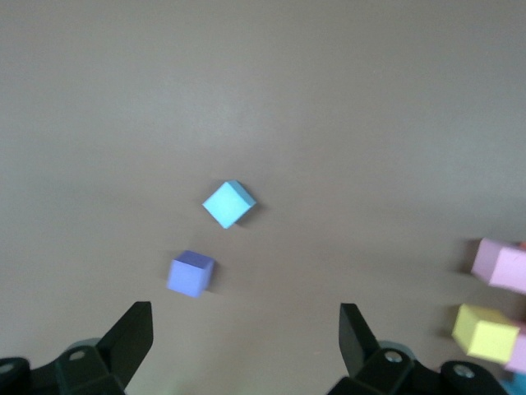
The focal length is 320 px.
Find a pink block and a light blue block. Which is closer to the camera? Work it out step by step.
Pink block: pixel (499, 265), depth ≈ 49.1 cm
Light blue block: pixel (231, 201), depth ≈ 55.1 cm
Compare the depths: 49.1 < 55.1
Closer: pink block
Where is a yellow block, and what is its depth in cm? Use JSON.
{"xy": [485, 333], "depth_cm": 51.3}
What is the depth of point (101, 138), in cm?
63.7
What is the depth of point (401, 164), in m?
0.554
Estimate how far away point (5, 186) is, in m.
0.688
